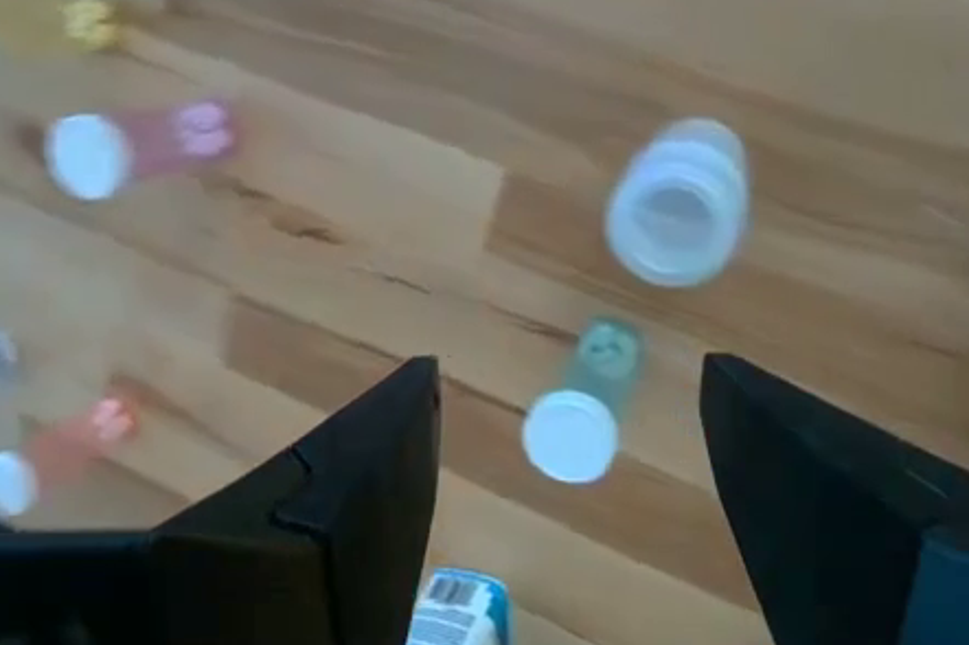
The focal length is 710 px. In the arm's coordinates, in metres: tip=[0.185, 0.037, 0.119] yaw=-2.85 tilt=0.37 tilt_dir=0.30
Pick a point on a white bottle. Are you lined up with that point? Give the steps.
White bottle: at (678, 207)
Where the gripper would land: (668, 240)
Gap right in the image ≈ 0.001 m
Gap up in the image ≈ 0.008 m
Image right, in the arm's axes = (cos(yaw), sin(yaw)) = (cos(-2.85), sin(-2.85)) = (-0.958, -0.287)
Image up, in the arm's axes = (-sin(yaw), cos(yaw)) = (0.287, -0.958)
Move = gap right × image right + gap up × image up = 0.001 × (-0.958, -0.287) + 0.008 × (0.287, -0.958) = (0.001, -0.008) m
Goal = tip + move = (0.185, 0.037) + (0.001, -0.008) = (0.186, 0.029) m
Distance to move = √(0.001² + (-0.008)²) = 0.008 m
Lined up (within 0.02 m)? 0.008 < 0.02, so yes
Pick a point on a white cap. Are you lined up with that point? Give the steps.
White cap: at (571, 424)
Where the gripper would land: (668, 240)
Gap right in the image ≈ -0.023 m
Gap up in the image ≈ -0.057 m
Image right, in the arm's axes = (cos(yaw), sin(yaw)) = (cos(-2.85), sin(-2.85)) = (-0.958, -0.287)
Image up, in the arm's axes = (-sin(yaw), cos(yaw)) = (0.287, -0.958)
Move = gap right × image right + gap up × image up = -0.023 × (-0.958, -0.287) + (-0.057) × (0.287, -0.958) = (0.006, 0.061) m
Goal = tip + move = (0.185, 0.037) + (0.006, 0.061) = (0.191, 0.098) m
Distance to move = √(0.006² + 0.061²) = 0.061 m
Lined up (within 0.02 m)? 0.061 ≥ 0.02, so no
